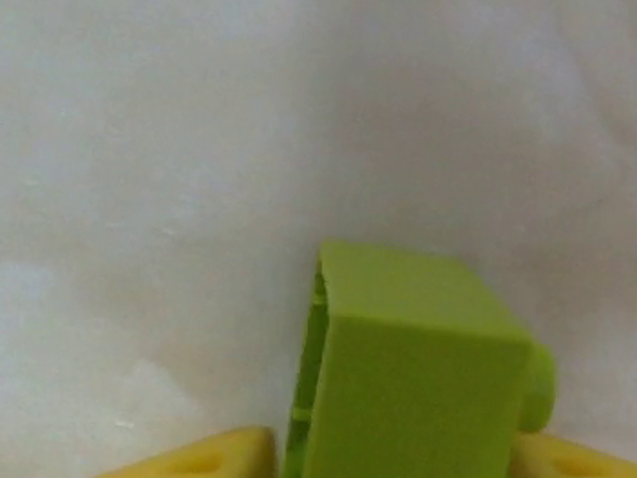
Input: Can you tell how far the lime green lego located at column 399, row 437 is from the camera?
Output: 2.7 in
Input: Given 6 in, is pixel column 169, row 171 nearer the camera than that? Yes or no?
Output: yes
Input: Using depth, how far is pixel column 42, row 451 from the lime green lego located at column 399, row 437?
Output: 2.2 in
